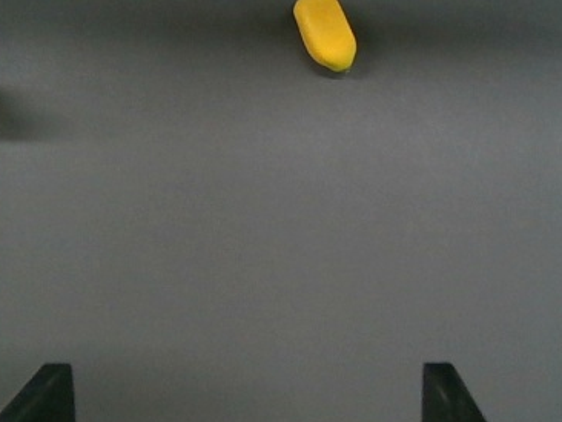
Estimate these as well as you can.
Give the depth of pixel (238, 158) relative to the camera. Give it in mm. Looks like 606 millimetres.
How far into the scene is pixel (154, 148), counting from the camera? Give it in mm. Maybe 601 millimetres.
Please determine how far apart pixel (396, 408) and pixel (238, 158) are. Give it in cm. Somewhere around 30.6 centimetres.
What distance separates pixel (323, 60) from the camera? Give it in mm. Looks like 570 millimetres.
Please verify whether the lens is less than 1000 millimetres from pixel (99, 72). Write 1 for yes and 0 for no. 1
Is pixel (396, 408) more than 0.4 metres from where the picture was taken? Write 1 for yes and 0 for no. 1
